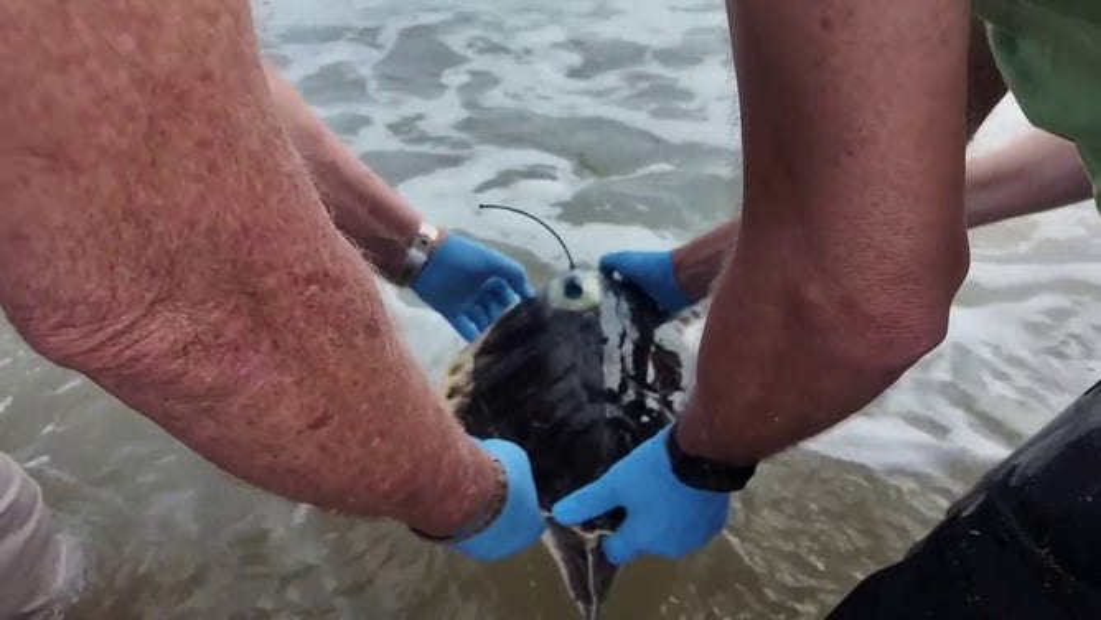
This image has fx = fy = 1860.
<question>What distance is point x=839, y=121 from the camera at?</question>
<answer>1.27 m.</answer>
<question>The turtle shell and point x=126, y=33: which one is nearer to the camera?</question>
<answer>Point x=126, y=33.</answer>
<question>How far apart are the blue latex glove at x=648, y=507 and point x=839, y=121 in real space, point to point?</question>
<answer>0.49 m.</answer>
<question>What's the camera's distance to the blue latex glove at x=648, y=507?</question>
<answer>1.64 m.</answer>
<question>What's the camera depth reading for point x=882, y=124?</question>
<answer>1.26 m.</answer>
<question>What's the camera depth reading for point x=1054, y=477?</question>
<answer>1.41 m.</answer>
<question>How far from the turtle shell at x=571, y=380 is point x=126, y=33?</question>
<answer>0.79 m.</answer>
